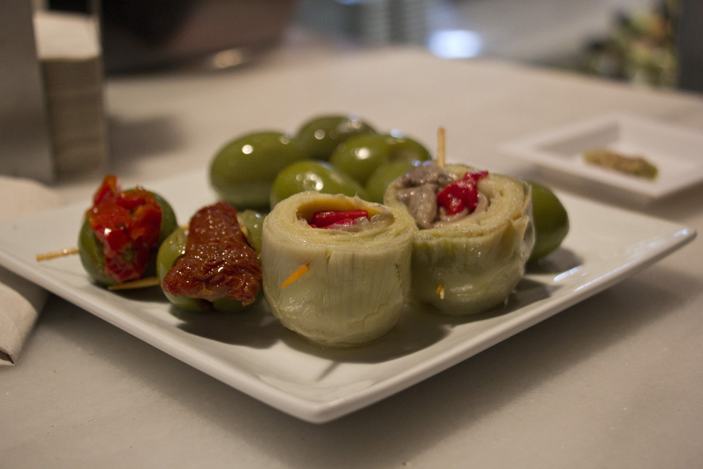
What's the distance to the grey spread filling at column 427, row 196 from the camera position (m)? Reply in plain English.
About 0.269 m.

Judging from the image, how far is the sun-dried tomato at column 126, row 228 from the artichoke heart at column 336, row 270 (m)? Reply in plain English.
Around 0.069 m, point to point.

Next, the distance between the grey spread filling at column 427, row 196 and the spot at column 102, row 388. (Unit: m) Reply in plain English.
Close to 0.101 m.

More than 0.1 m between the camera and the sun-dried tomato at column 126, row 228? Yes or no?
yes

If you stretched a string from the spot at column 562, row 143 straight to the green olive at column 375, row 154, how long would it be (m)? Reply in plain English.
~0.117 m

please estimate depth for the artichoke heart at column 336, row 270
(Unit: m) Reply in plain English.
0.241 m from the camera.

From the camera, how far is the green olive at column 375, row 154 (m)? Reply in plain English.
The green olive at column 375, row 154 sits about 0.332 m away.

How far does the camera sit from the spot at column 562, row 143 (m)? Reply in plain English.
The spot at column 562, row 143 sits about 0.415 m away.

